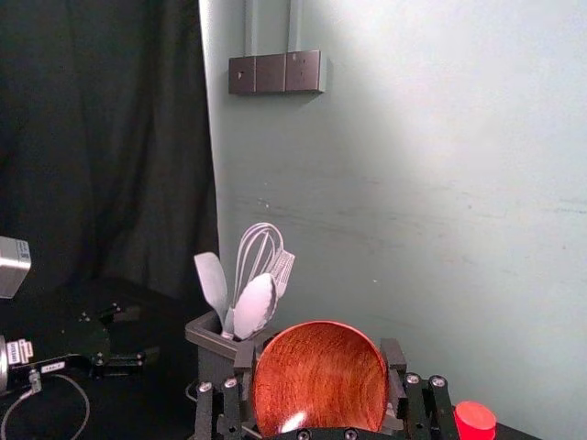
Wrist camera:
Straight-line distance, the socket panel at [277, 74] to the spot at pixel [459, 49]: 40 centimetres.
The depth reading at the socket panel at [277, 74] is 86 centimetres.
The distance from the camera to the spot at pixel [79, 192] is 81 centimetres.
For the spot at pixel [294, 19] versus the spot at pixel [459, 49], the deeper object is the spot at pixel [294, 19].
